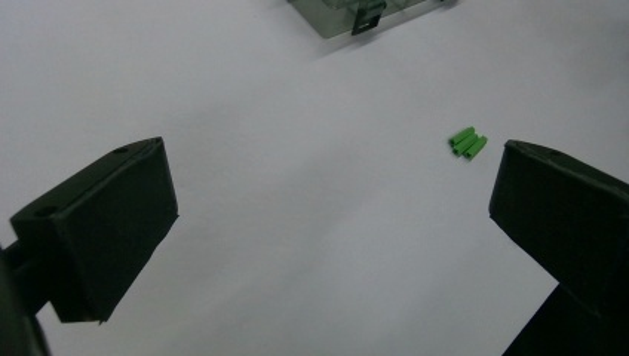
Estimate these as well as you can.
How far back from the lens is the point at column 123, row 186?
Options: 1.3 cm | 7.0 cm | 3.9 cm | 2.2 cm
7.0 cm
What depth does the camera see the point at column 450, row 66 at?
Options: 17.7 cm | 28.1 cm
28.1 cm
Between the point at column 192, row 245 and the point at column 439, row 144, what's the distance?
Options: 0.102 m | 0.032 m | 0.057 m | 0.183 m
0.183 m
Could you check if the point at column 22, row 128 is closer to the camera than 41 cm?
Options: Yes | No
Yes
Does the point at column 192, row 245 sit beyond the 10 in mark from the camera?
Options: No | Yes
No
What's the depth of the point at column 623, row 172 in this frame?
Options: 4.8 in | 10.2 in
10.2 in
